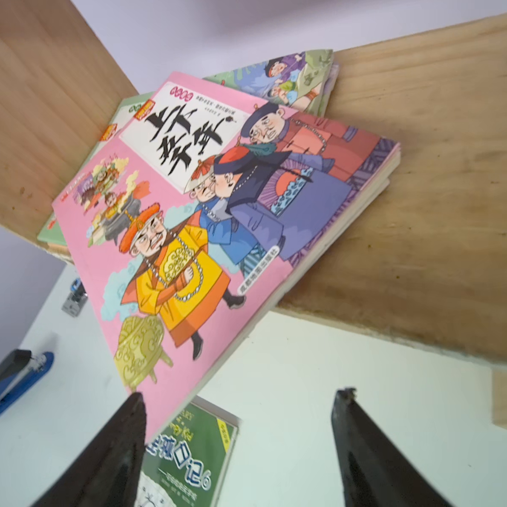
Input: Give a pixel on a pink book, and its distance along the optical axis in inches.
Output: [188, 226], 6.7 in
